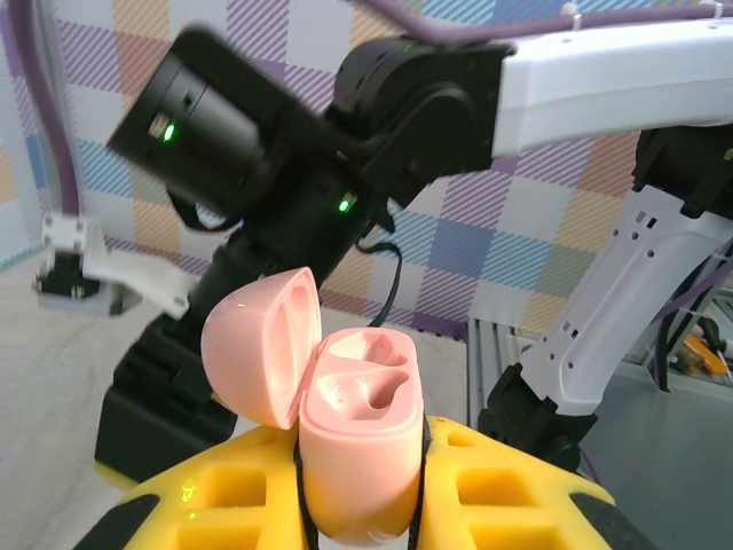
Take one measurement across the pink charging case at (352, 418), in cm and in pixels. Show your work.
Real size: about 4.6 cm
Endpoints: (252, 285), (416, 502)
Size in the image = sqrt((416 - 252)^2 + (502 - 285)^2) = 272 px
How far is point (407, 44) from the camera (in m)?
0.21
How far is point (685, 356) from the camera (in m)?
0.71
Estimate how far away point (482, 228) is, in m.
0.69
